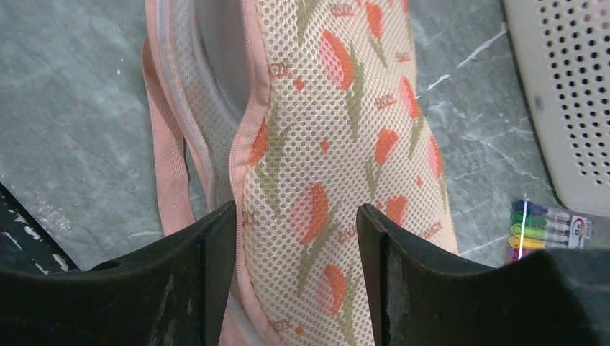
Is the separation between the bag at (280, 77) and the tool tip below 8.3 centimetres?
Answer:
yes
